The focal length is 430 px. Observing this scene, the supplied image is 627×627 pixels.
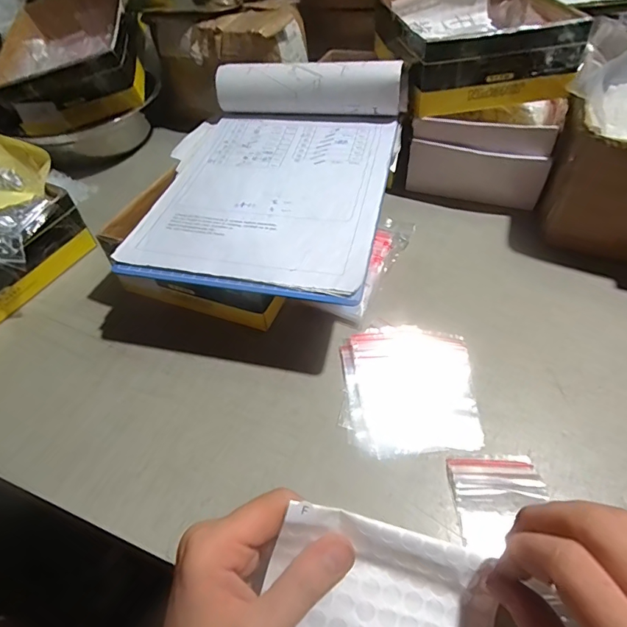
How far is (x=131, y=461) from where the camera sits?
1.070 ft

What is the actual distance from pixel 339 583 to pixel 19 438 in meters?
0.28

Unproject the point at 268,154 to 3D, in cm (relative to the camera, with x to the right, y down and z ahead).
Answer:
(-4.8, -17.2, 46.0)

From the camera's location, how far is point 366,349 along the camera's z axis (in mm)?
374

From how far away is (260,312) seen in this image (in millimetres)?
386

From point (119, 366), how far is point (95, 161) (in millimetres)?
441

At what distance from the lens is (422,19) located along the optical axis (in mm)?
590

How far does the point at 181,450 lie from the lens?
0.33 meters

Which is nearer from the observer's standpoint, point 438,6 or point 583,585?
point 583,585

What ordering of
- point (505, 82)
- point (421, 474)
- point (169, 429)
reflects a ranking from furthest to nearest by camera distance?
1. point (505, 82)
2. point (169, 429)
3. point (421, 474)

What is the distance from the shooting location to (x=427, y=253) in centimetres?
45.9

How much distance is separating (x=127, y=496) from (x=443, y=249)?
0.38 m

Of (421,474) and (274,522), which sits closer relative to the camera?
(274,522)

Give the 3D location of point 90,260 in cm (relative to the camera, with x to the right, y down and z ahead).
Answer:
(-25.8, -6.1, 49.2)

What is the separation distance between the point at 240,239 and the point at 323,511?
23.6 cm

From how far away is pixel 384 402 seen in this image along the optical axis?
345 mm

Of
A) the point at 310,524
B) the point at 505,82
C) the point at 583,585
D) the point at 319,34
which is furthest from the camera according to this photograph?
the point at 319,34

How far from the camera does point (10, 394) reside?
14.84 inches

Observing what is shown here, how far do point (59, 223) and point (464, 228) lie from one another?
44.7 centimetres

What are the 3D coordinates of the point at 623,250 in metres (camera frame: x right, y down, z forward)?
(0.314, -0.064, 0.430)

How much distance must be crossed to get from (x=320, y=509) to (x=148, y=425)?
18.3 cm

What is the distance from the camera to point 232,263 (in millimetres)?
351

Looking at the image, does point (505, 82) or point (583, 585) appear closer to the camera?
point (583, 585)
